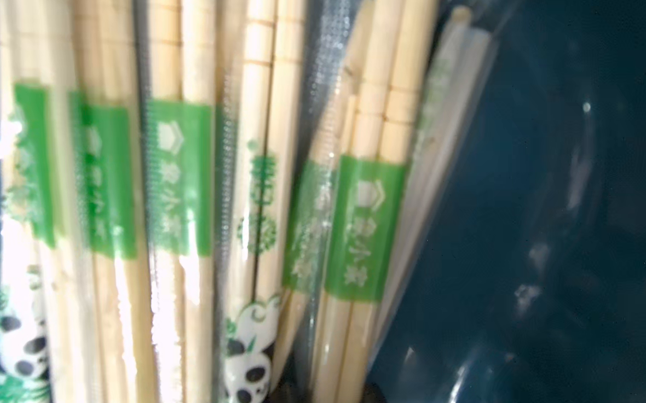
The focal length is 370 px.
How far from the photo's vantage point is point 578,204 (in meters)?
0.081

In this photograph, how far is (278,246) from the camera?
73mm

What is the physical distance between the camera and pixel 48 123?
0.212 feet

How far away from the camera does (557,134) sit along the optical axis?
0.253ft

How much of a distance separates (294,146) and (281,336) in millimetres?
39

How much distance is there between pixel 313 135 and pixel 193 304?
0.039 m

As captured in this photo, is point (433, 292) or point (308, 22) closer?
point (308, 22)

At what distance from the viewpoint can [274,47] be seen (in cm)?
6.4

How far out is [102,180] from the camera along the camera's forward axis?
0.069 metres

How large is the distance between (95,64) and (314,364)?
0.070m

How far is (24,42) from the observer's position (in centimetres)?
6.2

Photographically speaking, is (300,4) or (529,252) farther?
(529,252)

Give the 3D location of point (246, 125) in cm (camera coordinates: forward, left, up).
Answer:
(6.6, 1.4, 1.3)

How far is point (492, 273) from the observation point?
87mm

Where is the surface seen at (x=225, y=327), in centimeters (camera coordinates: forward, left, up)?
(7.8, 2.0, -2.5)

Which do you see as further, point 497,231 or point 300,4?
point 497,231

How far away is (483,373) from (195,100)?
0.297 feet

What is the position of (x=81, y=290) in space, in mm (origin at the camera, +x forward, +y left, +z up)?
(73, 47, -16)

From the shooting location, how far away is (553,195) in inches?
3.19

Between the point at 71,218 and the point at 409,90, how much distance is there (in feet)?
0.218

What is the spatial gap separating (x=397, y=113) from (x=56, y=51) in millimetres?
60
